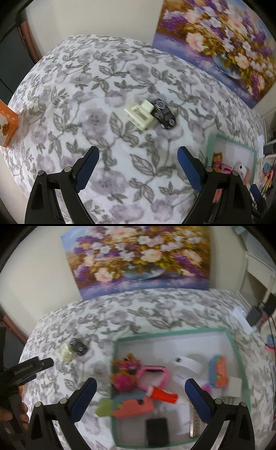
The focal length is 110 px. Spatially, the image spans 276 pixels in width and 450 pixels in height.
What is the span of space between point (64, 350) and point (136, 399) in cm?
26.1

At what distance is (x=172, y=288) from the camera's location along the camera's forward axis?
373 mm

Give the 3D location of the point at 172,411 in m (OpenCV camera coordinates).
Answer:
(0.063, 0.123, 0.171)

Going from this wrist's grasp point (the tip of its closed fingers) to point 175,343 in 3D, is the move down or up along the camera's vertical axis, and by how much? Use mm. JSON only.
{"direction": "up", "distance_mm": 46}

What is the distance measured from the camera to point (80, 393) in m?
0.076

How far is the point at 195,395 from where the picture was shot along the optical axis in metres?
0.081

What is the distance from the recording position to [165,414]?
0.170 m

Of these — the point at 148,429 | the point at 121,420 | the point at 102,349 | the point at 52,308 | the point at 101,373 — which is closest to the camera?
the point at 148,429

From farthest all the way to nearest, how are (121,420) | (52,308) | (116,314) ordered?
1. (52,308)
2. (116,314)
3. (121,420)

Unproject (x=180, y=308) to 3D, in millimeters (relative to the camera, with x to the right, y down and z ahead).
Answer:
(129, -124, 305)

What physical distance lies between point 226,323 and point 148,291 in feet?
1.030

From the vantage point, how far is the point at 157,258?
287 millimetres

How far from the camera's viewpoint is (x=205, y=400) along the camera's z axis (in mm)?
65

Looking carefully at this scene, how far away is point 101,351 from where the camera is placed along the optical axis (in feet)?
0.883

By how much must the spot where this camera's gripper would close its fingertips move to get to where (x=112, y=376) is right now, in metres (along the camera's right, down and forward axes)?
(-0.051, 0.017, 0.056)

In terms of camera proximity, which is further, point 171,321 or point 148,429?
point 171,321

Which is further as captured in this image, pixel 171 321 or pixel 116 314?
pixel 116 314

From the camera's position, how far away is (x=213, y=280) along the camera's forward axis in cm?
36.6

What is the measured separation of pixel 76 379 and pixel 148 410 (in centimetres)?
20.1

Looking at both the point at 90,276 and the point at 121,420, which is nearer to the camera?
the point at 121,420

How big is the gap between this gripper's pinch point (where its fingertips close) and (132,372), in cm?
7.8

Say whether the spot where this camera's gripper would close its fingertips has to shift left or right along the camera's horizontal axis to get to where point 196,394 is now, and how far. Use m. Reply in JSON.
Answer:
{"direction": "right", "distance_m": 0.050}

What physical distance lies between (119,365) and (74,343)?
0.559 feet

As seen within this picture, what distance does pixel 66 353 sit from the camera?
256 mm

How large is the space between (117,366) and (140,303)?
0.768 ft

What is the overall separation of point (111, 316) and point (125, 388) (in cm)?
24.0

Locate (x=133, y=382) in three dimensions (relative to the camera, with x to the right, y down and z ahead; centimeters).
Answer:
(-1.2, 6.6, 19.0)
